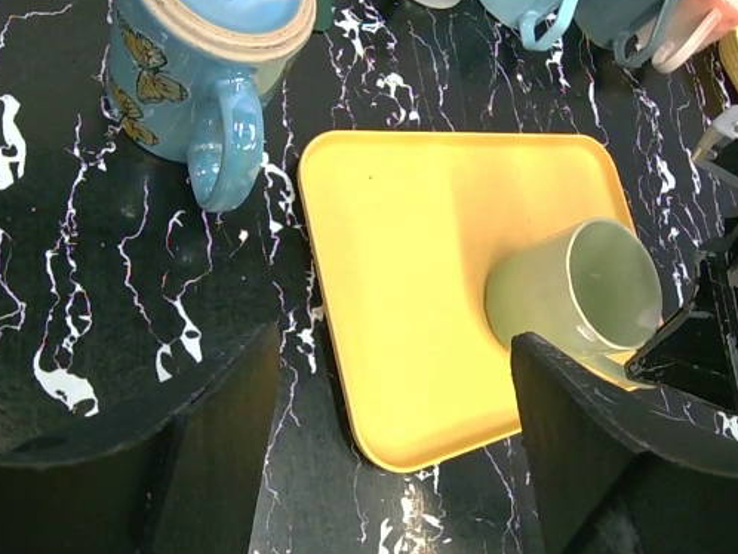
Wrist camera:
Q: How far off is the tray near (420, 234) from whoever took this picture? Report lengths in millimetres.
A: 404 mm
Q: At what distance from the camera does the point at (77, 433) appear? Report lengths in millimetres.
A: 81 mm
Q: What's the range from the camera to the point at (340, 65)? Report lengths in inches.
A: 16.2 in
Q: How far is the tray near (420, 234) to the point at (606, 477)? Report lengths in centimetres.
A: 32.7 cm
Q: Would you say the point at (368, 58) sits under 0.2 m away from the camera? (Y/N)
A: N
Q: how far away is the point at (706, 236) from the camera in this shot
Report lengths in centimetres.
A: 57.4 cm
